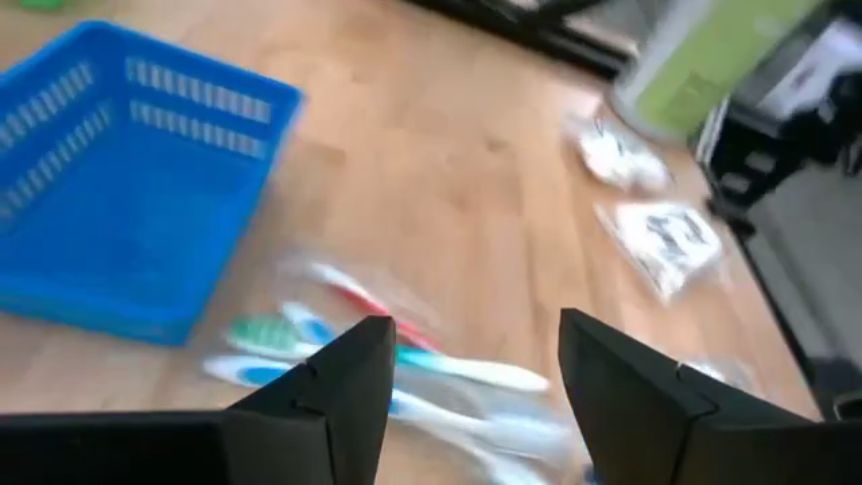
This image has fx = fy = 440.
(1) Are your fingers closer to the toothbrush at [327, 274] or the blue tray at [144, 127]?
Solution: the toothbrush
